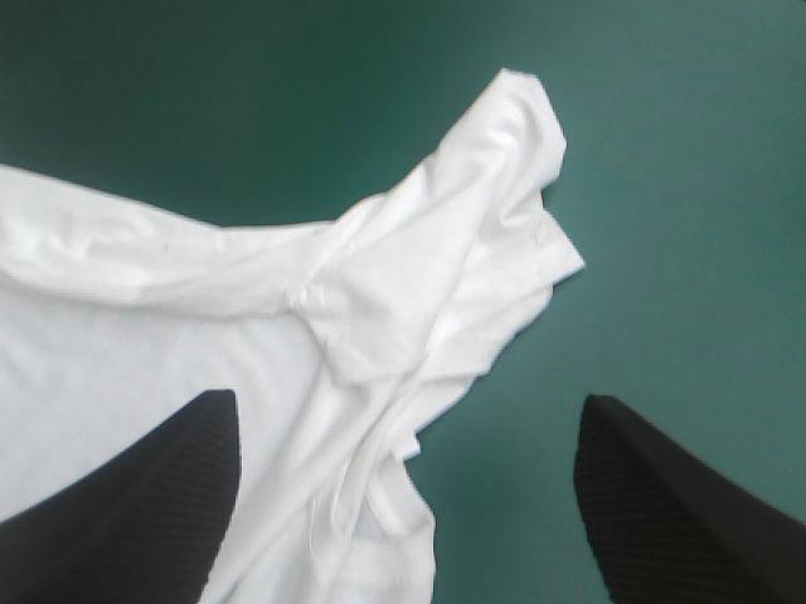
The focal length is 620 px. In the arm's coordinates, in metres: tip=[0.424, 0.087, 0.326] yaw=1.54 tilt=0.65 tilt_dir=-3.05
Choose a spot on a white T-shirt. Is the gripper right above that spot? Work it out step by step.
White T-shirt: at (345, 327)
Where the gripper would land: (436, 448)
Gap right in the image ≈ -0.056 m
Gap up in the image ≈ 0.069 m
Image right, in the arm's axes = (cos(yaw), sin(yaw)) = (cos(1.54), sin(1.54)) = (0.031, 1.000)
Image up, in the arm's axes = (-sin(yaw), cos(yaw)) = (-1.000, 0.031)
Move = gap right * image right + gap up * image up = -0.056 * (0.031, 1.000) + 0.069 * (-1.000, 0.031) = (-0.071, -0.054) m
Goal = tip + move = (0.424, 0.087) + (-0.071, -0.054) = (0.353, 0.033) m
Distance to move = sqrt((-0.071)^2 + (-0.054)^2) = 0.089 m
Lined up (within 0.02 m)? 0.089 >= 0.02, so no
